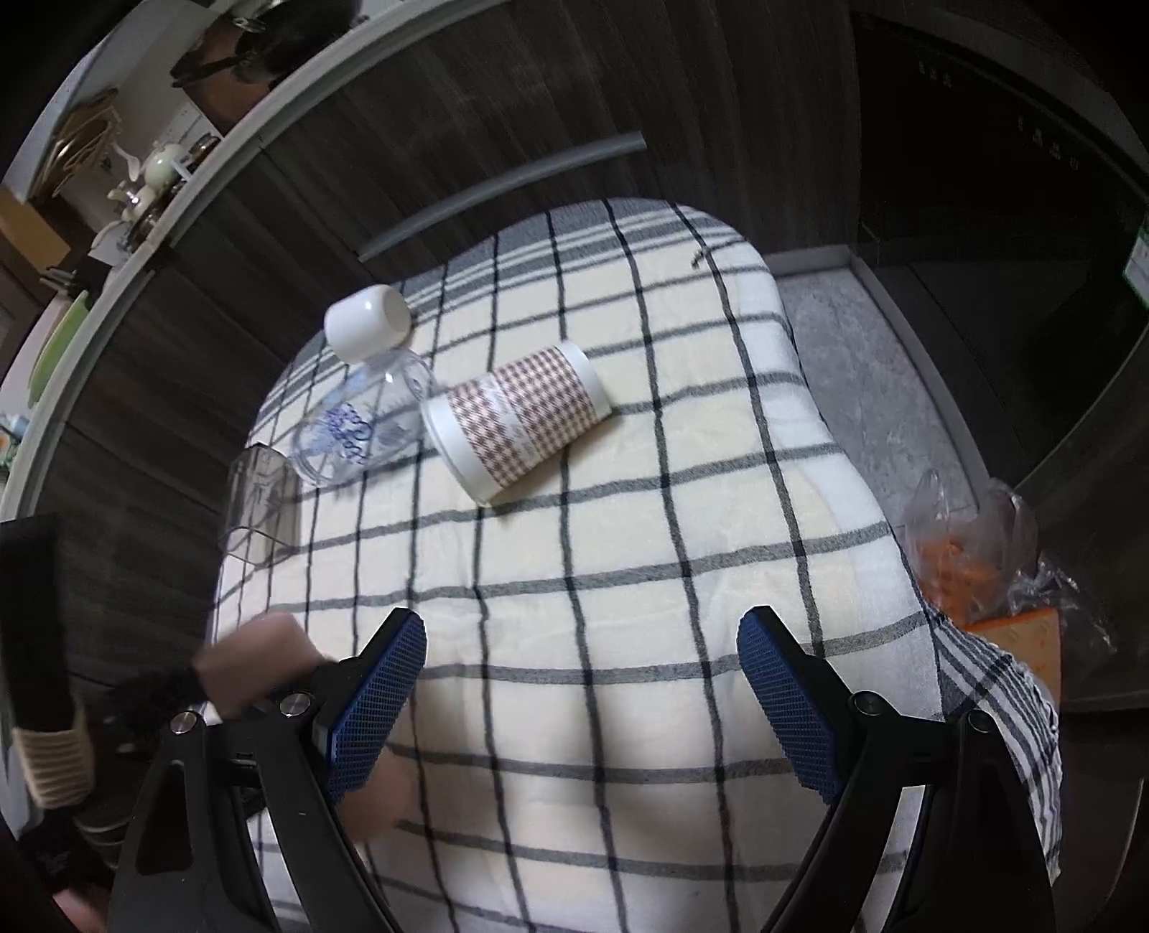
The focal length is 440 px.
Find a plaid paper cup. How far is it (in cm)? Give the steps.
Location: (496, 425)
Edges: (445, 460), (590, 364)
Apparent size = sqrt((590 - 445)^2 + (460 - 364)^2) = 174 px
Real size: about 9.4 cm
Distance from the camera = focal length * real size / apparent size = 440 * 9.4 / 174 = 23.8 cm
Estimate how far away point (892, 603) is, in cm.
17.0
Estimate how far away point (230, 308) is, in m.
0.734
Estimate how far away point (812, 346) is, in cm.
78.7
